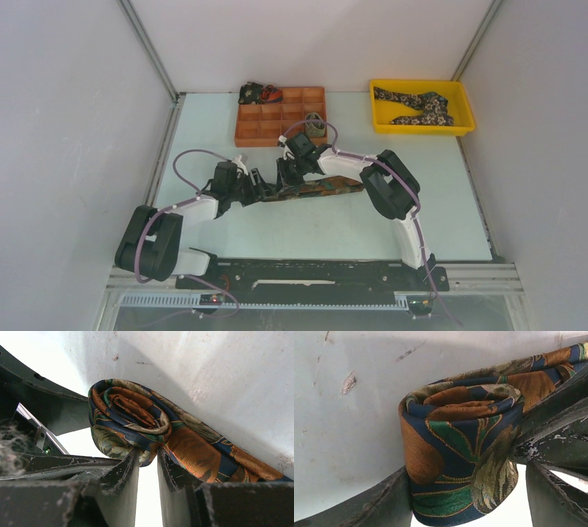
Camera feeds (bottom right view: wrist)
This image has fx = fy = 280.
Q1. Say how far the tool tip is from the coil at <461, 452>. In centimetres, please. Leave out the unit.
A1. 3.6

